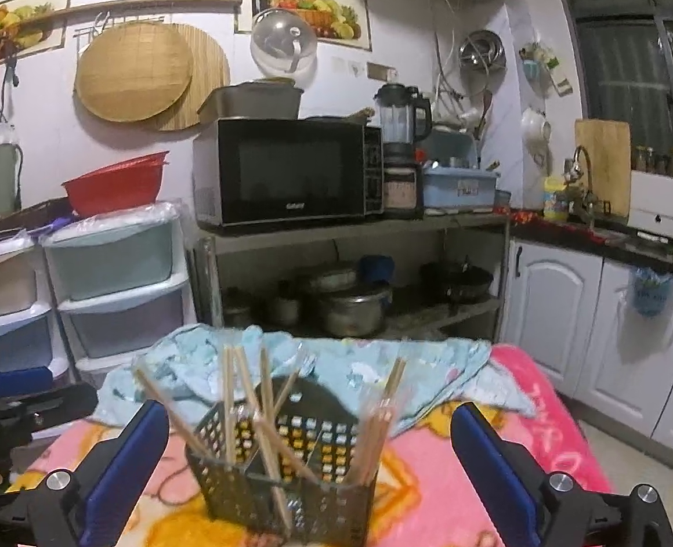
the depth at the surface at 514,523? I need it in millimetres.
The camera is 63 mm from the surface at 514,523.
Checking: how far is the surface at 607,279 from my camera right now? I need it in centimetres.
It's roughly 101.1 cm from the lens.
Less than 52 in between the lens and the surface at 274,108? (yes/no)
Yes.
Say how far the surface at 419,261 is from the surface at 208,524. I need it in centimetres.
About 145.1 cm apart.
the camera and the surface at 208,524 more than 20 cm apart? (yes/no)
Yes.
